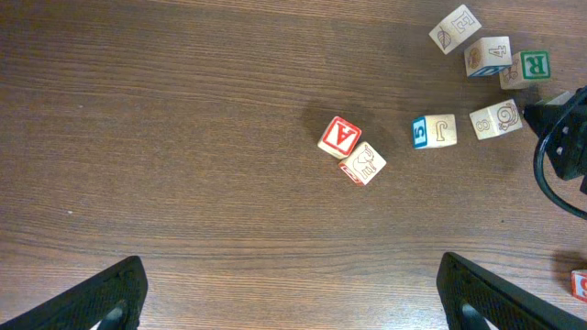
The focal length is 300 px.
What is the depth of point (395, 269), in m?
0.310
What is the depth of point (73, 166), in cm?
29.9
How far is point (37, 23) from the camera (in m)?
0.309
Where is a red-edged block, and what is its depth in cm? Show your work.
Position in the image: (339, 138)
Opposite edges: (325, 130), (353, 146)
Size in pixels = √((353 - 325)² + (146 - 130)²) = 32 px
True size ≈ 3.1 cm
Depth = focal length · true size / size in pixels = 300 · 3.1 / 32 = 29.1 cm
